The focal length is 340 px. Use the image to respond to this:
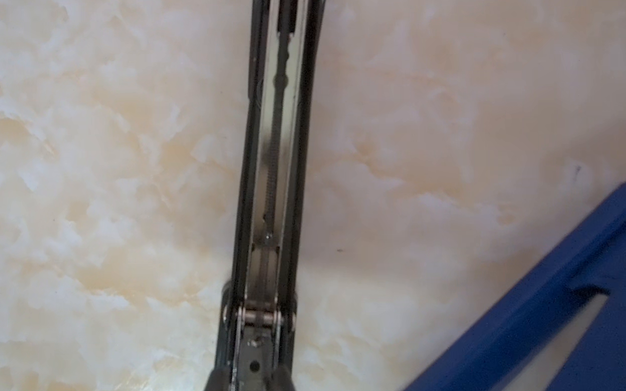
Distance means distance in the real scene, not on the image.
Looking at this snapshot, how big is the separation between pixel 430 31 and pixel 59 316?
0.200 meters

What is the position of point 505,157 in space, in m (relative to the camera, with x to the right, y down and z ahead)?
(0.077, -0.015, 0.160)

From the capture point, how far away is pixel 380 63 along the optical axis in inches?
5.94

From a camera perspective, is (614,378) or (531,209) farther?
(531,209)

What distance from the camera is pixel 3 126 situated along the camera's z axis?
0.127 meters

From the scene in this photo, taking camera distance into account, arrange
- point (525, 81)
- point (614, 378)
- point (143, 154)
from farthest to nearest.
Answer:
point (525, 81) → point (143, 154) → point (614, 378)

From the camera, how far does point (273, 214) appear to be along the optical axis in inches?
5.17

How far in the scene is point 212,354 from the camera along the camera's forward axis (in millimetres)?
144

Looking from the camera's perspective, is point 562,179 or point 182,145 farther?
point 562,179

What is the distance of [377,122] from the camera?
15.2cm

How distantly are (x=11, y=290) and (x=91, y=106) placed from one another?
0.087 m

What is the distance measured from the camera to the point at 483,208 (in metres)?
0.159

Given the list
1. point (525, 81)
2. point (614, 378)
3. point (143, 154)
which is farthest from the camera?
point (525, 81)

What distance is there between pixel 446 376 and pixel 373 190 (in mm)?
77

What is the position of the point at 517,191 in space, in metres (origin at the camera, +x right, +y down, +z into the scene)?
(0.082, -0.002, 0.161)

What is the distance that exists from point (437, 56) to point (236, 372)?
0.143 m

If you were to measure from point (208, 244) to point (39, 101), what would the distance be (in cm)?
9.7

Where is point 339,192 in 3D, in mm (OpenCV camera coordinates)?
(10, -1, 150)

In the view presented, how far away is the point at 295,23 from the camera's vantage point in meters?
0.124

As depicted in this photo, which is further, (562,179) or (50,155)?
(562,179)

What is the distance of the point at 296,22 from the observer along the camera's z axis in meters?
0.124

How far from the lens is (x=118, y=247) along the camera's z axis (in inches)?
5.37

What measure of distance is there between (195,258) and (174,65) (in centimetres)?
8.0
